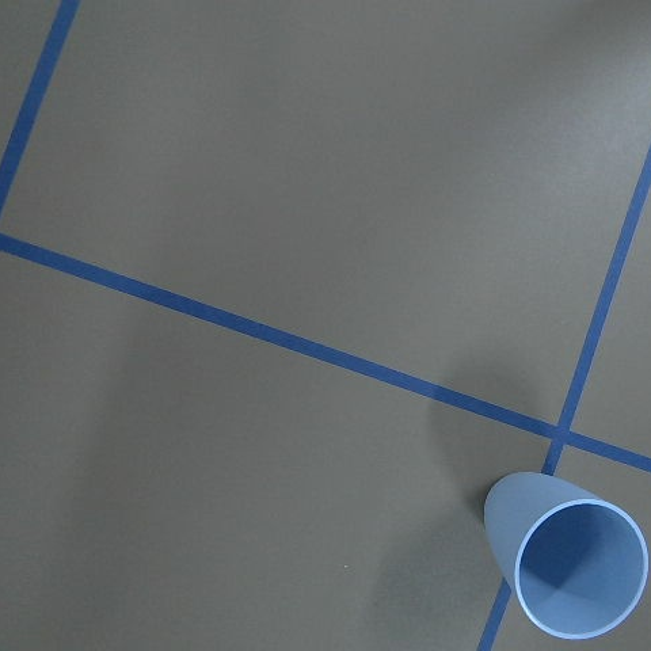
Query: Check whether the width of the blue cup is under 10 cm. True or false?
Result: True
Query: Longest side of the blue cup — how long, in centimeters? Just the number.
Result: 10.6
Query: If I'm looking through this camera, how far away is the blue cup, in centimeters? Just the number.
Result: 41.5
